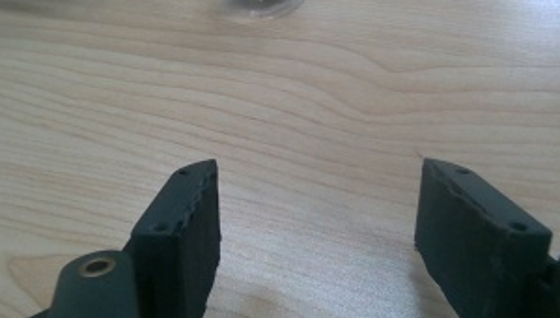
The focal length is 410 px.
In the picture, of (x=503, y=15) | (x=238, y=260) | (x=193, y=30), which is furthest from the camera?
(x=193, y=30)

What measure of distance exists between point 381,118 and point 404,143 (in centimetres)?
1.4

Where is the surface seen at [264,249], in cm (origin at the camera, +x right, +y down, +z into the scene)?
(-0.5, 2.8, 12.7)

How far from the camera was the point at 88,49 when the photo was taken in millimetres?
220

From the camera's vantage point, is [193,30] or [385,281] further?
[193,30]

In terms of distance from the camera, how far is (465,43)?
0.549 feet

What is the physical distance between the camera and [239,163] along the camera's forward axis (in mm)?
150

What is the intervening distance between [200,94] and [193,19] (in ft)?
0.204

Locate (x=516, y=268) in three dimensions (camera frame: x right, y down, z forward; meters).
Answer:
(0.039, 0.018, 0.066)

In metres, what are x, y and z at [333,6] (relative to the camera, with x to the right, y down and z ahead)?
(0.026, -0.075, 0.201)

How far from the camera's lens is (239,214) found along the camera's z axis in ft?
0.450

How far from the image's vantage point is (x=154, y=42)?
8.36 inches

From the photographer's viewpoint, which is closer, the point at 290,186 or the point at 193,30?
the point at 290,186

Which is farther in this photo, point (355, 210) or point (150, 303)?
point (355, 210)

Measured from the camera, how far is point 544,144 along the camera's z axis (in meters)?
0.131

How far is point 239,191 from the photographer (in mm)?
143

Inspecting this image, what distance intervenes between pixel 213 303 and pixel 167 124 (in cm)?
8.2

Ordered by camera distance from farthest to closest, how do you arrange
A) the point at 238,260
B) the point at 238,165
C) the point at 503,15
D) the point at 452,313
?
the point at 503,15 → the point at 238,165 → the point at 238,260 → the point at 452,313

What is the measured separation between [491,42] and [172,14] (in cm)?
16.2

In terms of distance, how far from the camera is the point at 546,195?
0.121m

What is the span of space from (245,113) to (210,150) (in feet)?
0.072

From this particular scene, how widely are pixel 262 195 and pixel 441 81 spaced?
0.083 metres

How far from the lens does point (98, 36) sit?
22.7 centimetres
